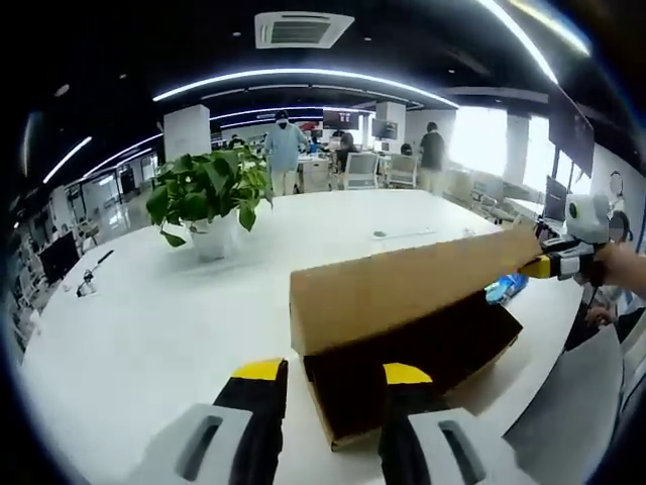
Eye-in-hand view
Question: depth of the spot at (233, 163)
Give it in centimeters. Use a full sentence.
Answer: The spot at (233, 163) appears at a camera distance of 39.1 cm.

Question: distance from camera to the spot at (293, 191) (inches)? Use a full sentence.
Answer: The estimated depth of the spot at (293, 191) from the camera is 109.4 in.

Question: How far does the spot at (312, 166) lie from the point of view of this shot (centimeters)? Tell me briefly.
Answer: The spot at (312, 166) is at a depth of 285.3 cm.

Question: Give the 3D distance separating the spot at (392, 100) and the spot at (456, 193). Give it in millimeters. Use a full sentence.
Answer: The segment joining the spot at (392, 100) and the spot at (456, 193) has a length of 3192 mm.

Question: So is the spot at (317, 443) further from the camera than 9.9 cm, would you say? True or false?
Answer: true

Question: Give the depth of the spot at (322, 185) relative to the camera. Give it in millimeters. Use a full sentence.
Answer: The spot at (322, 185) appears at a camera distance of 3047 mm.

